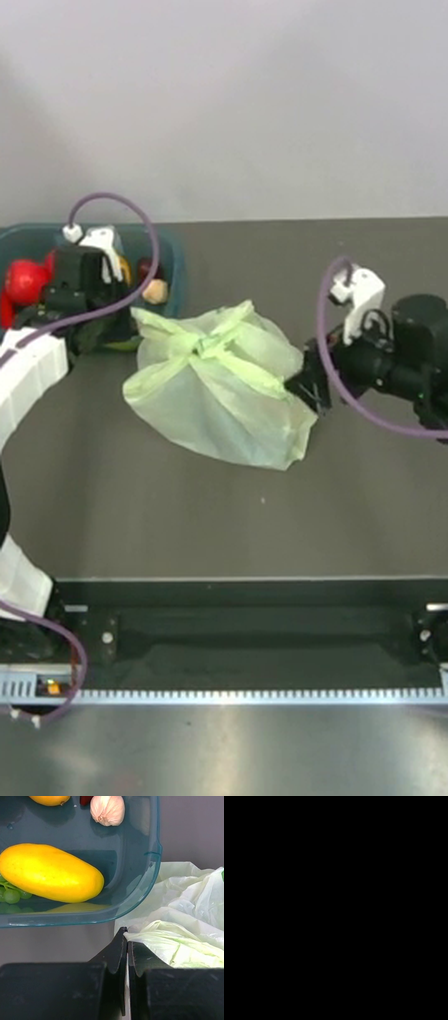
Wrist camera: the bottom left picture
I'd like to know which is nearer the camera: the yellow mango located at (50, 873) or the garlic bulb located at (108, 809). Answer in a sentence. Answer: Comparing the yellow mango located at (50, 873) and the garlic bulb located at (108, 809), the smaller distance from the camera belongs to the yellow mango.
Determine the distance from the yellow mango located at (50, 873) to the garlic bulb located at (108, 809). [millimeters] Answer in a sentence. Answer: Taking depth into account, the yellow mango located at (50, 873) and the garlic bulb located at (108, 809) are 111mm apart.
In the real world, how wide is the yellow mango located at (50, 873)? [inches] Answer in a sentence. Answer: To grasp the yellow mango located at (50, 873), the gripper must open about 2.4in.
